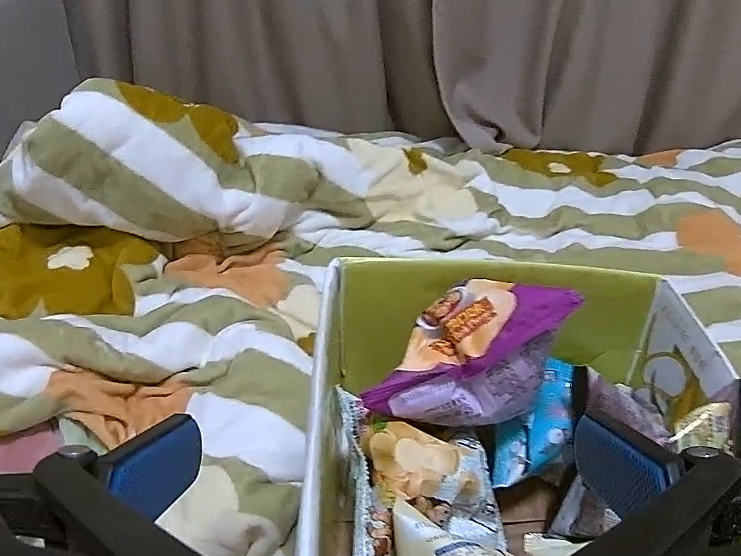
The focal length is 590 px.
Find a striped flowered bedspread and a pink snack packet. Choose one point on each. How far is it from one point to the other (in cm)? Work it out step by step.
Striped flowered bedspread: at (153, 244), depth ≈ 85.6 cm
Pink snack packet: at (480, 344), depth ≈ 33.0 cm
Gap in the image plane ≈ 42.3 cm
Depth gap = 85.6 − 33.0 = 52.6 cm
Straight-line distance = √(gap in the image plane² + depth gap²) = √(42.3² + 52.6²) = 67.5 cm
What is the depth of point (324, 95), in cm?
141.3
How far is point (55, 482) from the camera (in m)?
0.08
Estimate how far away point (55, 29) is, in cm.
115.1
